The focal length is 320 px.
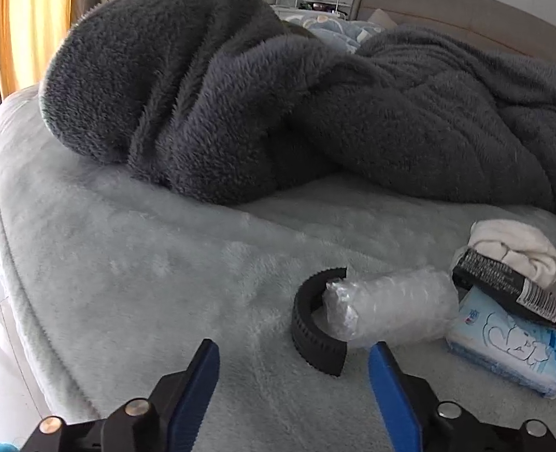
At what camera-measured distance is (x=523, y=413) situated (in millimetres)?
99

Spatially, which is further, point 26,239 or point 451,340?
point 26,239

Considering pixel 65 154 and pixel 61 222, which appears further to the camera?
pixel 65 154

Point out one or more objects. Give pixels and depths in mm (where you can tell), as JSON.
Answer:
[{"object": "bubble-wrap roll", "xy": [391, 308], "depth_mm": 123}, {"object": "black ring", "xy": [316, 337]}]

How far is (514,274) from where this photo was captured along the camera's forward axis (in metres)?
0.135

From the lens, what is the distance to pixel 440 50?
0.380 meters

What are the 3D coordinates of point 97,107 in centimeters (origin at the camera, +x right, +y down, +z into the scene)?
(-13.6, -9.4, 20.3)

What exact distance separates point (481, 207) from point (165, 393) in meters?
0.336

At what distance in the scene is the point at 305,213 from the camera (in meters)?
0.233

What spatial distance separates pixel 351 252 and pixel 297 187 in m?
0.095

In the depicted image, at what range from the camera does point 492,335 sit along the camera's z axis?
12.3cm

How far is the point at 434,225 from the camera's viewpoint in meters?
0.246

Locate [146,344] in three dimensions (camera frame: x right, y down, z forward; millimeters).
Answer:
(-61, 53, 131)

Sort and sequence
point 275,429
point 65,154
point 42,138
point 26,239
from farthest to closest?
point 42,138 → point 65,154 → point 26,239 → point 275,429

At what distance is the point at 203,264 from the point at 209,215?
46 mm

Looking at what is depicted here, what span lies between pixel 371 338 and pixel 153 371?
94 millimetres

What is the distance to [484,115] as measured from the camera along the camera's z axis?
29.7 cm

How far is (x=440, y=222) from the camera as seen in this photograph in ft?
0.824
